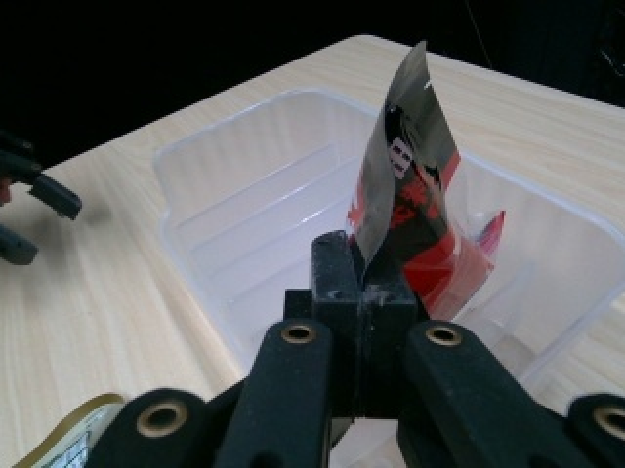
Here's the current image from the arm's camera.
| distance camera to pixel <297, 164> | 28.7 cm |
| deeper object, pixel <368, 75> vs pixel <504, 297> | Pixel <368, 75> |
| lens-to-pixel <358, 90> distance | 49.1 cm |
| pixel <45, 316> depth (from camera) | 30.7 cm |
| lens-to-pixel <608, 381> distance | 21.4 cm |
